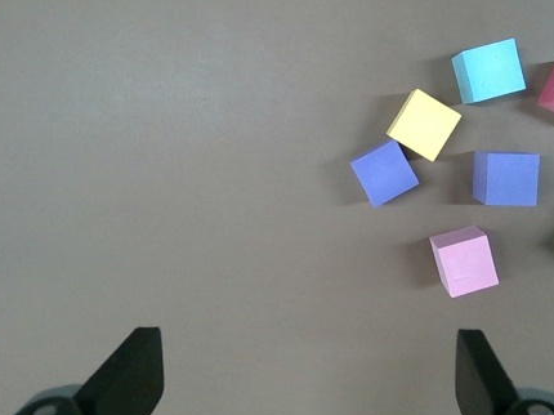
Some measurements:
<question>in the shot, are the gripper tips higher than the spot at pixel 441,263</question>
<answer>No</answer>
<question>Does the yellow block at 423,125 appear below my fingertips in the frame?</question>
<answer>No</answer>
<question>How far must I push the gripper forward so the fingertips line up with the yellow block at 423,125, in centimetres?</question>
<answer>42.0 cm</answer>
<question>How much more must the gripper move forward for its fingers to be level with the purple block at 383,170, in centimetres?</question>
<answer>42.2 cm</answer>
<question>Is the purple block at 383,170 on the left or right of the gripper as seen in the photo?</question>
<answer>Right</answer>
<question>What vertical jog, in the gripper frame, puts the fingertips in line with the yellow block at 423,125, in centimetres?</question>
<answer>Up 7.6 cm</answer>
